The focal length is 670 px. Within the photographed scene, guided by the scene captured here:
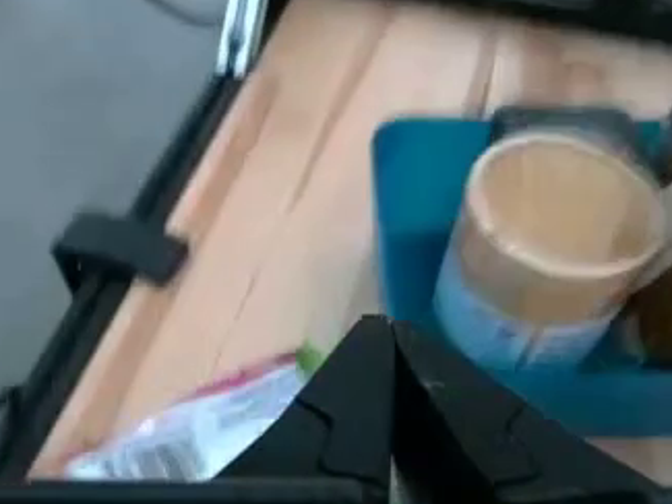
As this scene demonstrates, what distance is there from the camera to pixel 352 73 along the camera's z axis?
0.41m

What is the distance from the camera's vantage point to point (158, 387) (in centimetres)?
27.8

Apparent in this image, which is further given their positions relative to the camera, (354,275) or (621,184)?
(354,275)

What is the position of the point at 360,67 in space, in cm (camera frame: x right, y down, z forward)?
(1.5, -11.5, 41.4)

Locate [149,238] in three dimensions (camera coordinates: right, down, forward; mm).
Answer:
(-87, -7, 314)

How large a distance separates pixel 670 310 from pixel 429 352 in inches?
7.07

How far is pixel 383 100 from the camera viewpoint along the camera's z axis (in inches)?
15.58

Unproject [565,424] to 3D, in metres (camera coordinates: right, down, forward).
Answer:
(0.087, 0.065, 0.256)

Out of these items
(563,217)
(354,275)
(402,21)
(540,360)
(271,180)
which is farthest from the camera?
(402,21)

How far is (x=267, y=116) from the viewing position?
0.38 metres

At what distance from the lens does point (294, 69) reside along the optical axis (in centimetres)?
41.0

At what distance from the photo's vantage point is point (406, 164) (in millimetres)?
292

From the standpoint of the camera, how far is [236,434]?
0.23m

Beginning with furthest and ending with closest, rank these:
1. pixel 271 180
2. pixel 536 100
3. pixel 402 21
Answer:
pixel 402 21, pixel 536 100, pixel 271 180

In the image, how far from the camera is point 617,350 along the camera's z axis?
24.6 centimetres

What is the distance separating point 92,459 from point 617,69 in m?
0.38

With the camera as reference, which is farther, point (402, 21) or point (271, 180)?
point (402, 21)

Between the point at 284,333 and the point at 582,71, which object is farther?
the point at 582,71

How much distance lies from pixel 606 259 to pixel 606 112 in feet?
0.34

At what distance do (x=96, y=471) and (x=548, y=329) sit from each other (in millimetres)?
147

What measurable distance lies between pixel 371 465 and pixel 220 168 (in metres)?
0.31

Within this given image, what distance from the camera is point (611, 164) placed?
206 mm

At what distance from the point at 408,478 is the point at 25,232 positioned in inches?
57.12
